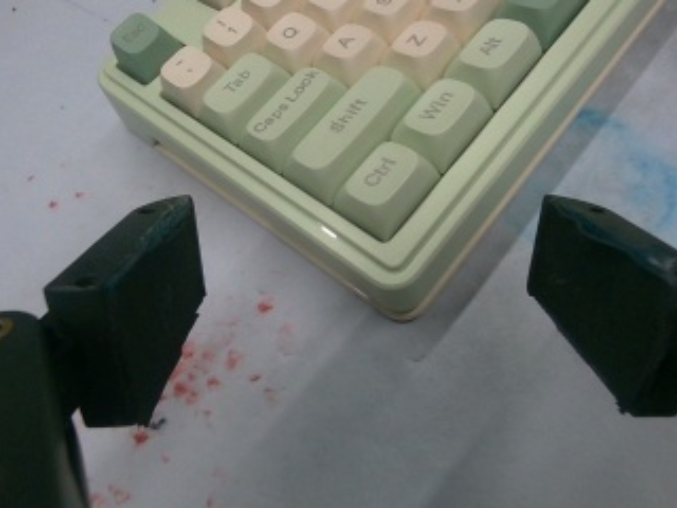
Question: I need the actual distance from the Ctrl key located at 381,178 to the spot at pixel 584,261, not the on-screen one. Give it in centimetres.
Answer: 4.8 centimetres

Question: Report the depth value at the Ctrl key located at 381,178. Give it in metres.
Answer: 0.111 metres

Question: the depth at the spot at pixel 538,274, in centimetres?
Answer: 9.7 centimetres

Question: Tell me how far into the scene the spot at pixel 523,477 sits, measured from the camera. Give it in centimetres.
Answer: 10.1 centimetres

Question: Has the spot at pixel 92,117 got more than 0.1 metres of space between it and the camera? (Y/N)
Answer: Y

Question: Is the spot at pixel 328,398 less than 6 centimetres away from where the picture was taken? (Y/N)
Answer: N

